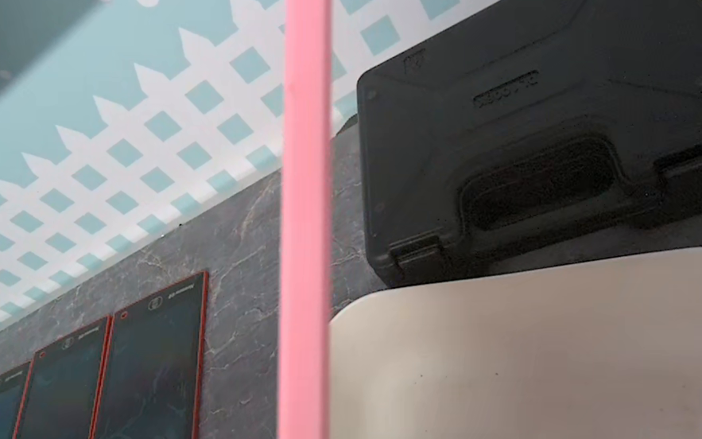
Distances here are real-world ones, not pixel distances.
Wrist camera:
Give me the direct distance from pixel x=170, y=352 to pixel x=203, y=364. No need to be exact. Reply in plain English. Pixel x=170, y=352 and pixel x=203, y=364 are 5 centimetres apart.
Give me the range from the camera to pixel x=167, y=192. No need to be exact. Reply in plain English. The picture puts pixel x=167, y=192 at a depth of 64 centimetres.
Please give distance of pixel x=444, y=219 from pixel x=111, y=420. No need to be exact. Reply in plain English. In the real scene, pixel x=444, y=219 and pixel x=111, y=420 are separated by 39 centimetres, point to point.
Which one's nearer, pixel x=203, y=364 or pixel x=444, y=219? Reply in plain English. Of pixel x=203, y=364 and pixel x=444, y=219, the lower depth value goes to pixel x=444, y=219.
pixel x=111, y=420 vs pixel x=692, y=377, which is further away
Reply in plain English. Given pixel x=111, y=420 and pixel x=692, y=377, the farther one from the lens is pixel x=111, y=420.
Which object has the greater depth, pixel x=170, y=352 or pixel x=126, y=293? Reply in plain English. Comparing pixel x=170, y=352 with pixel x=126, y=293, the object at greater depth is pixel x=126, y=293.
From pixel x=692, y=377, how far is pixel x=126, y=293? No need to be exact. Reply in plain English. The segment joining pixel x=692, y=377 and pixel x=126, y=293 has a length of 55 centimetres.
